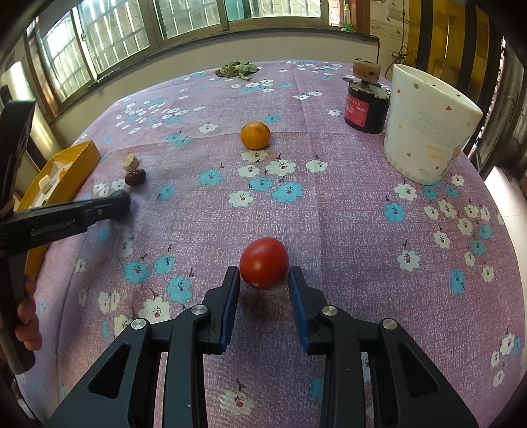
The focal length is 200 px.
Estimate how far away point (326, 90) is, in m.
0.30
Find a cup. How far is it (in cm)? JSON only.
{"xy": [420, 115], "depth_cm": 11.2}
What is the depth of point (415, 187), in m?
0.16
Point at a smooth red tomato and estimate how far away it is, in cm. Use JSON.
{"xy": [264, 262], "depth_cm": 10.7}
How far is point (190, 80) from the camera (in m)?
0.44
